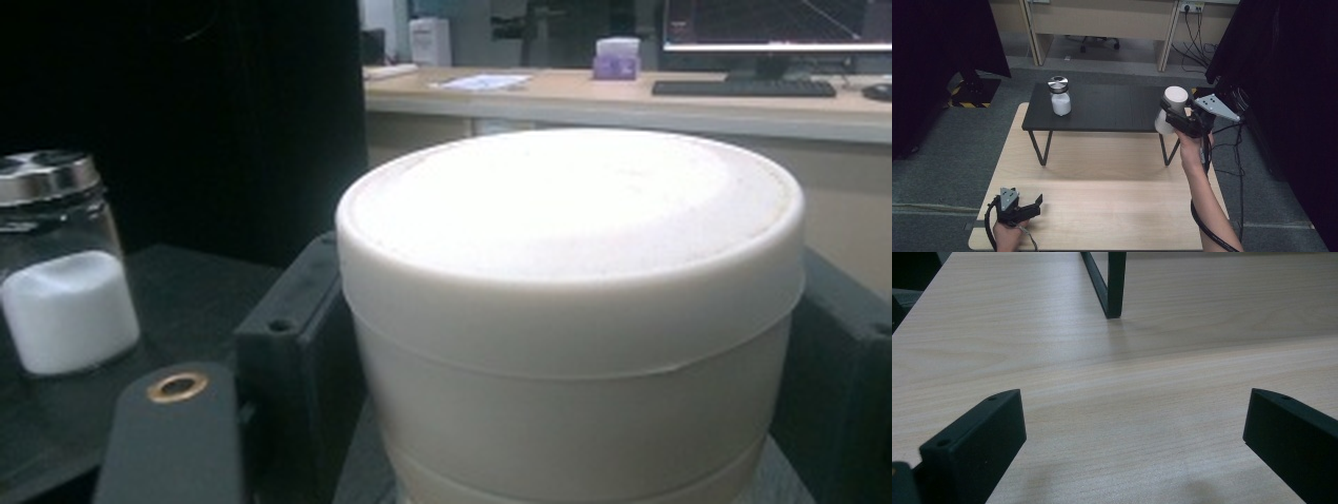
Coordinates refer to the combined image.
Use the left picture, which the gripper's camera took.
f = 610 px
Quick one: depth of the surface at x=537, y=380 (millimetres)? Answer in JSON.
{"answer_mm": 62}
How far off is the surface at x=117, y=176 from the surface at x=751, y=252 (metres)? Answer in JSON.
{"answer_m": 1.477}
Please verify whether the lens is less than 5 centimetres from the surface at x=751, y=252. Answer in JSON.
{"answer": false}
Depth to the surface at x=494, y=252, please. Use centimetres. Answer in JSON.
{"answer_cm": 6.5}
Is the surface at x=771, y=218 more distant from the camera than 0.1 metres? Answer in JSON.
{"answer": false}
